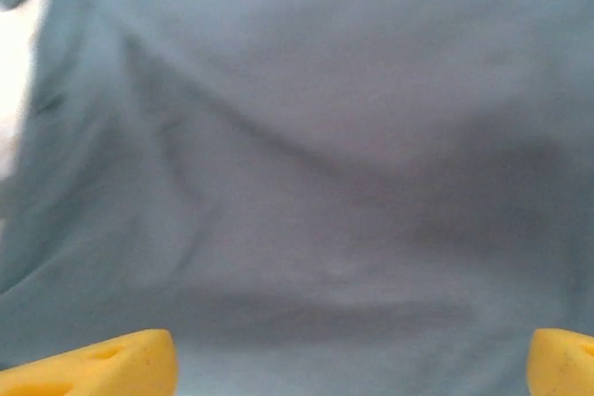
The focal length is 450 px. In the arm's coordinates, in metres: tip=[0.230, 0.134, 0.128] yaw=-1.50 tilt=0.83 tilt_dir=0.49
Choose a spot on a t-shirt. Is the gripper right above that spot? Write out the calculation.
T-shirt: pixel (349, 131)
Where the gripper would land: (460, 333)
Error right in the image ≈ -0.051 m
Error up in the image ≈ 0.103 m
Image right, in the arm's axes = (cos(yaw), sin(yaw)) = (cos(-1.50), sin(-1.50)) = (0.071, -0.997)
Image up, in the arm's axes = (-sin(yaw), cos(yaw)) = (0.997, 0.071)
Move = error right × image right + error up × image up = -0.051 × (0.071, -0.997) + 0.103 × (0.997, 0.071) = (0.099, 0.058) m
Goal = tip + move = (0.230, 0.134) + (0.099, 0.058) = (0.329, 0.192) m
Distance to move = √(0.099² + 0.058²) = 0.115 m
Lined up (within 0.02 m)? 0.115 ≥ 0.02, so no
